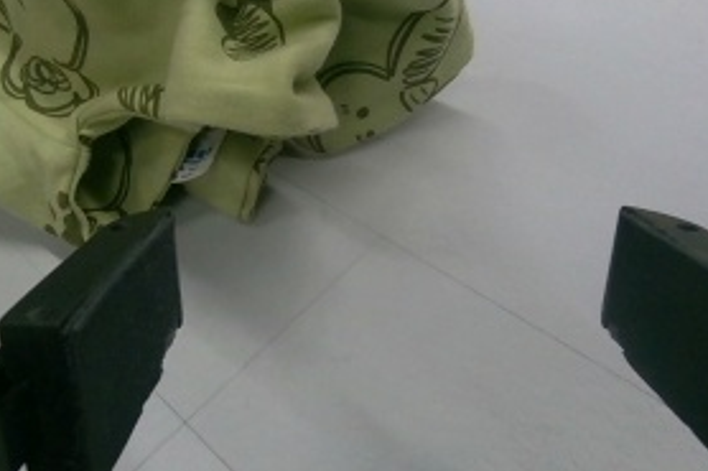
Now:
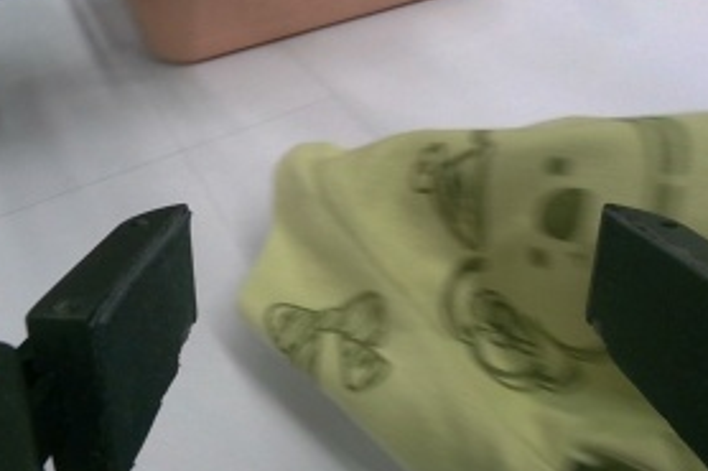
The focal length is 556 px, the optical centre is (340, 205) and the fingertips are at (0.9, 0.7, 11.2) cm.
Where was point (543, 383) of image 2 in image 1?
[78, 104]
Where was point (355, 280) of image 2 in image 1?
out of view
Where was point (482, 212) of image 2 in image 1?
out of view
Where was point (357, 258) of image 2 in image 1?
out of view
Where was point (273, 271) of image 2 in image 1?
out of view
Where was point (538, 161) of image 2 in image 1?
out of view
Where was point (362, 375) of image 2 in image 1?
out of view
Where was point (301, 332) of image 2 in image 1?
out of view
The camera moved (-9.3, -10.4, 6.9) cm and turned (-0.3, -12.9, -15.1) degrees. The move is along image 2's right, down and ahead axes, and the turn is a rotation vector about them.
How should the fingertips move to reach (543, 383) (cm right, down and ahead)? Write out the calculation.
Match in image 1: (78, 104)
Lens distortion: small
Corrected for the turn = (78, 104) rotated by (0.3, 12.9, 15.1) degrees = (249, 63)
Parallax in y = 63 − 383 = -320 px
Pixels from centre = 63 − 205 = -142 px
Depth = (focal length × move down − pixels from centre × move ahead) ÷ parallax = (556 × (-10.4) − (-142) × 6.9) ÷ (-320) = (-5782.4 − (-979.8)) ÷ (-320) = -4802.6 ÷ (-320) = 15.0 cm
Right of the camera = (x − centre x) × depth ÷ focal length = (543 − 340) × 15.0 ÷ 556 = 5.5 cm
Down from the camera = (y − centre y) × depth ÷ focal length = (383 − 205) × 15.0 ÷ 556 = 4.8 cm
From the fingertips = (right, down, depth) − fingertips = (5.5, 4.8, 15.0) − (0.9, 0.7, 11.2) = (4.6, 4.1, 3.8) cm
Would the fingertips close on that exact spot? no
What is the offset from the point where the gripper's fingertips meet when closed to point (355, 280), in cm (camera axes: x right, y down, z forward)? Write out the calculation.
Match in image 1: out of view, so can't triangulate
Estimated depth ≈ 17.8 cm
Right of the camera = (x − centre x) × depth ÷ focal length = (355 − 340) × 17.8 ÷ 556 = 0.5 cm
Down from the camera = (y − centre y) × depth ÷ focal length = (280 − 205) × 17.8 ÷ 556 = 2.4 cm
From the fingertips = (right, down, depth) − fingertips = (0.5, 2.4, 17.8) − (0.9, 0.7, 11.2) = (-0.4, 1.7, 6.6) cm
Would the fingertips close on that exact spot? no
